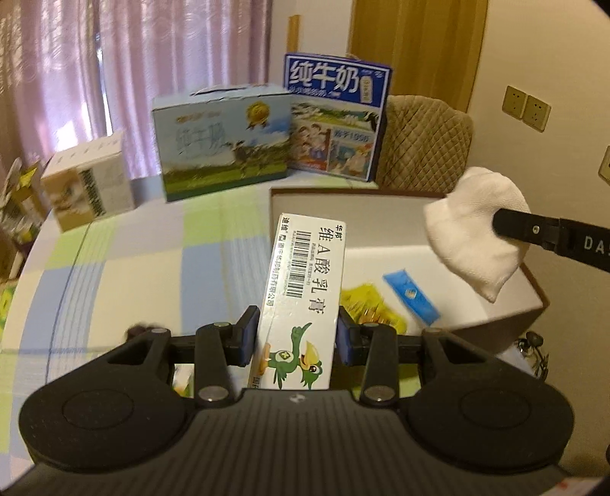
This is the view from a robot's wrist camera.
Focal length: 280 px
Prompt: What's the distance to point (418, 343) from the camera position?
Options: 9.3 cm | 2.0 cm | 0.9 cm | 4.3 cm
Response: 9.3 cm

Prompt: In terms of distance from the camera, by what margin does point (410, 133) exceed point (436, 298)?
Options: 14.7 cm | 31.9 cm
Response: 31.9 cm

Prompt: What's the camera depth reading for point (375, 39)?
Options: 217.6 cm | 88.8 cm | 139.0 cm | 56.7 cm
Response: 56.7 cm

Prompt: Checking: how far is point (142, 247) from my camera right now?
Options: 20.6 cm | 44.8 cm
Response: 44.8 cm

Prompt: Using depth, how far is point (436, 298) from point (418, 343)?
Options: 17.2 cm | 24.9 cm | 36.1 cm
Response: 36.1 cm

Prompt: Tell me if point (262, 195) is beyond 20 cm from the camera.
Options: Yes | No
Response: Yes

Prompt: Estimate the camera's range to point (400, 60).
Options: 583.8 cm | 276.7 cm | 131.1 cm | 62.1 cm
Response: 62.1 cm

Prompt: If you measured straight from point (410, 133) to point (142, 247) with a ruler, what would you get?
Options: 72.9 cm | 131.6 cm | 22.3 cm | 40.3 cm
Response: 72.9 cm

